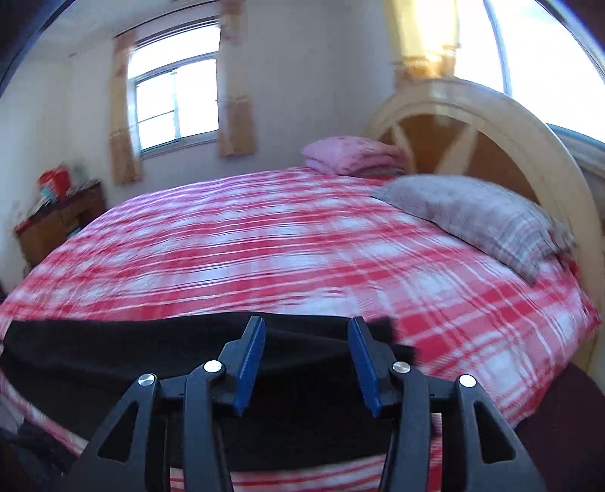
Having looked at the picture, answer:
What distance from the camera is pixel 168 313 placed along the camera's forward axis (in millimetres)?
309

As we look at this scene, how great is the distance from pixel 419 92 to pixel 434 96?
0.124m

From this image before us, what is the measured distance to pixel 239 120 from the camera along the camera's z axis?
6.163 ft

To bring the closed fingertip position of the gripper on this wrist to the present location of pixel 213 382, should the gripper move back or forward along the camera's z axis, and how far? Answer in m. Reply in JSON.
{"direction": "back", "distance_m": 0.064}

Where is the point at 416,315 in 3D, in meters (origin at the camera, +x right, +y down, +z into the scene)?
(0.130, 0.063, 0.239)

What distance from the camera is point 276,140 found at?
2.114 m

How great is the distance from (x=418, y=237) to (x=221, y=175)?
7.228 ft

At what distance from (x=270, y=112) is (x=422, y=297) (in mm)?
2330

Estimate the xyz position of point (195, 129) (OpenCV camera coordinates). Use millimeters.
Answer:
(-1150, -1387, 1990)

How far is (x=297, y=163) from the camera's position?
2252 mm

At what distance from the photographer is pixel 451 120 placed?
69.8 cm

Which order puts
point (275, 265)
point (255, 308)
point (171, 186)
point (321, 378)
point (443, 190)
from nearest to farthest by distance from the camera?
1. point (321, 378)
2. point (255, 308)
3. point (275, 265)
4. point (443, 190)
5. point (171, 186)

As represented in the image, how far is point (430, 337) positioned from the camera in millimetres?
201

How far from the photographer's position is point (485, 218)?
385 mm

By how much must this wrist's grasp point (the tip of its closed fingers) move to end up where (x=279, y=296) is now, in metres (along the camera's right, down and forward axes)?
(-0.034, 0.013, 0.185)

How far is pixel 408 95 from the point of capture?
921mm

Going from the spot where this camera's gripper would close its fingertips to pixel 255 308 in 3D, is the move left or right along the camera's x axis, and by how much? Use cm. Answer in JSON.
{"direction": "left", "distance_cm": 6.4}

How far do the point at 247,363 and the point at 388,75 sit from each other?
173.5cm

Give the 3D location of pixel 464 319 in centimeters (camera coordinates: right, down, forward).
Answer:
(18.1, 6.6, 21.0)

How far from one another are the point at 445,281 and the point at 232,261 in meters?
0.386

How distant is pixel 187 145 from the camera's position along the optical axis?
6.531 ft

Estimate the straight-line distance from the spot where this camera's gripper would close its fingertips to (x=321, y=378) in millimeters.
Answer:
42

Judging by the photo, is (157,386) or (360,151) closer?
(157,386)

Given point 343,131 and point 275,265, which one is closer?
point 275,265

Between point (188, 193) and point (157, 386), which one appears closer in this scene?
point (157, 386)

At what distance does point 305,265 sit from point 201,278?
7.71 inches

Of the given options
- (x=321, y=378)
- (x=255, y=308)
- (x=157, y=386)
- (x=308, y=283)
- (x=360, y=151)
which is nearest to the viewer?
(x=157, y=386)
